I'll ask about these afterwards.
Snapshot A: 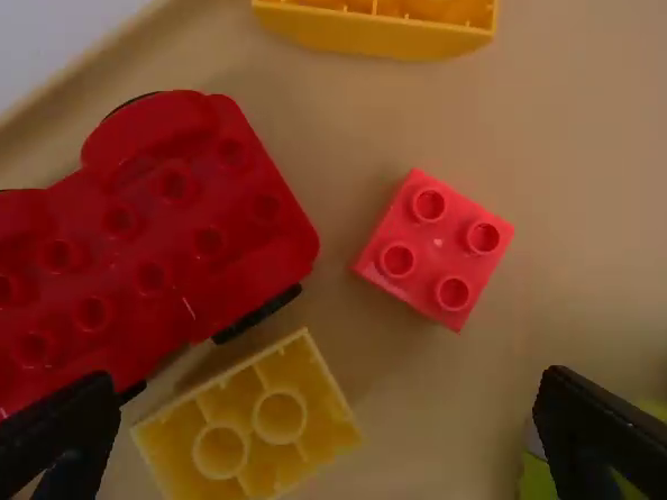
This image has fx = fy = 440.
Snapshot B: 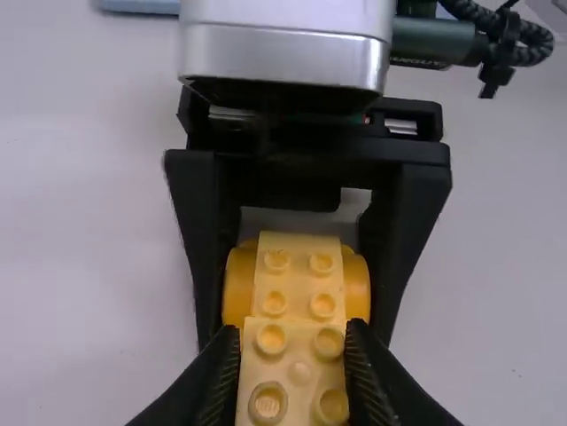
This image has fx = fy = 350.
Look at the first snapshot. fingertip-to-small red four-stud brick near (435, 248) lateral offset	Right by 28mm
